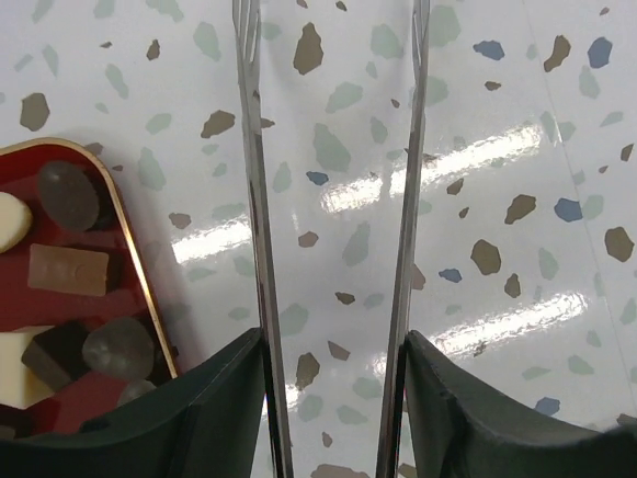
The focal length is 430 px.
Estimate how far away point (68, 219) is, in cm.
19.5
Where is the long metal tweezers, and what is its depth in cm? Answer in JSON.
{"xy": [264, 269], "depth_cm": 21.9}
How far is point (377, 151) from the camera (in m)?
0.217
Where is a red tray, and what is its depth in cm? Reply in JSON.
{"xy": [91, 397], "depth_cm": 21.9}
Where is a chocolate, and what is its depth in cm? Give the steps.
Position in the image: (59, 269)
Edges: (71, 292), (76, 249)
Span in pixels = √((76 - 71)² + (292 - 249)²) = 43 px
Real span ≈ 2.1 cm
Depth = focal length × real span / span in pixels = 430 × 2.1 / 43 = 21.0 cm
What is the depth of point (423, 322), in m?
0.223
